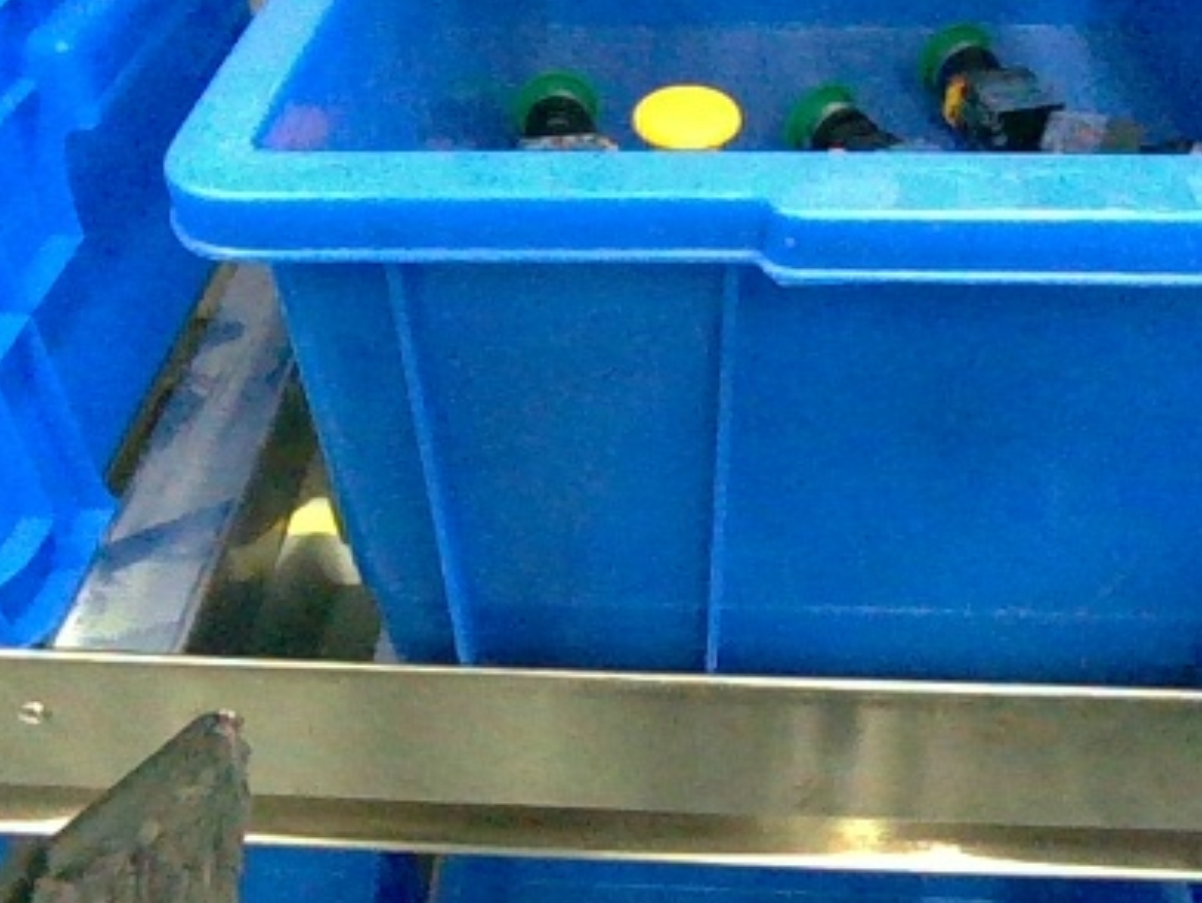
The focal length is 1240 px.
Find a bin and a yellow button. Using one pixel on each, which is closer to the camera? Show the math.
Bin: at (1160, 419), depth: about 25.6 cm
Yellow button: at (678, 115), depth: about 51.4 cm
Compare the depths: 25.6 < 51.4
Closer to the camera: bin
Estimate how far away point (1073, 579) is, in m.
0.30
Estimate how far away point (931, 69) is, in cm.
60.6
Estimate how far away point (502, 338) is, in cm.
25.2
